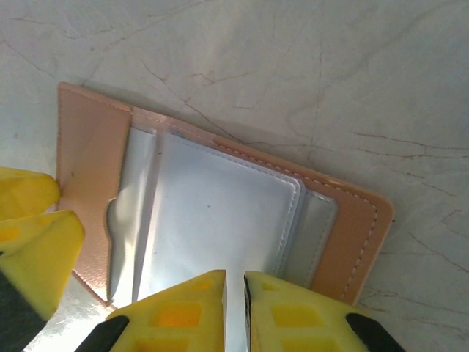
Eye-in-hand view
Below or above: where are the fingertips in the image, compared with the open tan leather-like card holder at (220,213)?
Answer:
below
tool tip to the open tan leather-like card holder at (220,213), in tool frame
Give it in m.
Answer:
0.006 m to the left / 0.011 m up / 0.025 m forward
